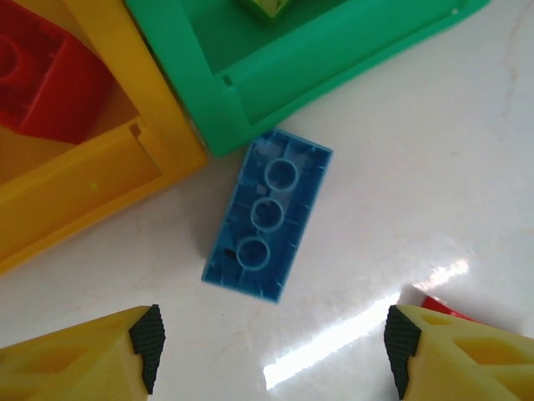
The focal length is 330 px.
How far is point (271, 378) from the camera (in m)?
0.154
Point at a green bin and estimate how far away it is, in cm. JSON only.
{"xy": [251, 75], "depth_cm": 9.7}
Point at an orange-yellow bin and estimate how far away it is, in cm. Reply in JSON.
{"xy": [101, 167], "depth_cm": 9.5}
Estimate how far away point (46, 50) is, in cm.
9.4
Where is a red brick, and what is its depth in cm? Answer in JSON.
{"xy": [42, 75], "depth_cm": 9.5}
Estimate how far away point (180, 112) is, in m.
0.091
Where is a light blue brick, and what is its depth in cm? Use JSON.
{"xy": [267, 214], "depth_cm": 12.8}
